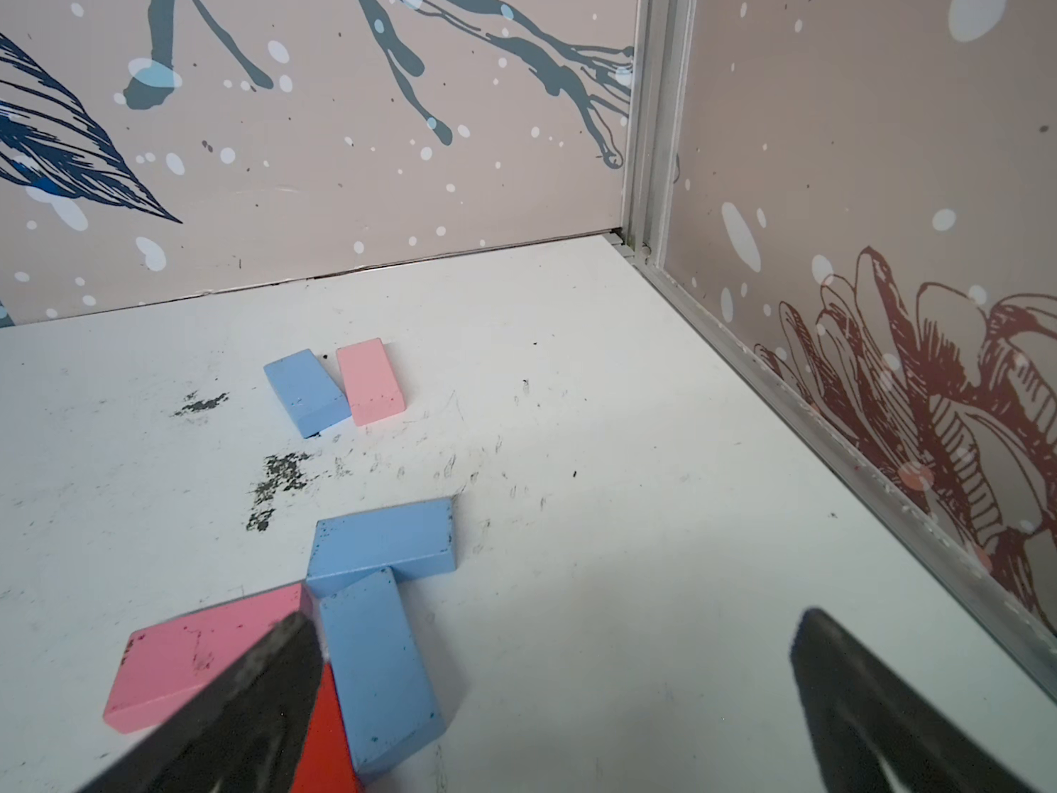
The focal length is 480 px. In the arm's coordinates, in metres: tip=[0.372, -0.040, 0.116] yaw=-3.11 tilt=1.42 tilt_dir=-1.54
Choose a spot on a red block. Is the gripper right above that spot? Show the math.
Red block: at (320, 762)
Spot straight below the gripper: below the image
Offset right in the image: about -0.076 m
Offset up in the image: about 0.006 m
Image right, in the arm's axes = (cos(yaw), sin(yaw)) = (cos(-3.11), sin(-3.11)) = (-1.000, -0.032)
Image up, in the arm's axes = (-sin(yaw), cos(yaw)) = (0.032, -1.000)
Move = offset right * image right + offset up * image up = -0.076 * (-1.000, -0.032) + 0.006 * (0.032, -1.000) = (0.076, -0.004) m
Goal = tip + move = (0.372, -0.040) + (0.076, -0.004) = (0.448, -0.044) m
Distance to move = sqrt(0.076^2 + (-0.004)^2) = 0.076 m
Lined up (within 0.02 m)? 0.076 >= 0.02, so no
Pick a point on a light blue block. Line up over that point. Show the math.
Light blue block: at (311, 395)
Spot straight below the gripper: below the image
Offset right in the image: about -0.147 m
Offset up in the image: about 0.170 m
Image right, in the arm's axes = (cos(yaw), sin(yaw)) = (cos(-3.11), sin(-3.11)) = (-1.000, -0.032)
Image up, in the arm's axes = (-sin(yaw), cos(yaw)) = (0.032, -1.000)
Move = offset right * image right + offset up * image up = -0.147 * (-1.000, -0.032) + 0.170 * (0.032, -1.000) = (0.152, -0.165) m
Goal = tip + move = (0.372, -0.040) + (0.152, -0.165) = (0.524, -0.205) m
Distance to move = sqrt(0.152^2 + (-0.165)^2) = 0.224 m
Lined up already (within 0.02 m)? 0.224 >= 0.02, so no
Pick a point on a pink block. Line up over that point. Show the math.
Pink block: at (178, 652)
Spot straight below the gripper: below the image
Offset right in the image: about -0.140 m
Offset up in the image: about 0.035 m
Image right, in the arm's axes = (cos(yaw), sin(yaw)) = (cos(-3.11), sin(-3.11)) = (-1.000, -0.032)
Image up, in the arm's axes = (-sin(yaw), cos(yaw)) = (0.032, -1.000)
Move = offset right * image right + offset up * image up = -0.140 * (-1.000, -0.032) + 0.035 * (0.032, -1.000) = (0.141, -0.031) m
Goal = tip + move = (0.372, -0.040) + (0.141, -0.031) = (0.513, -0.071) m
Distance to move = sqrt(0.141^2 + (-0.031)^2) = 0.144 m
Lined up already (within 0.02 m)? 0.144 >= 0.02, so no
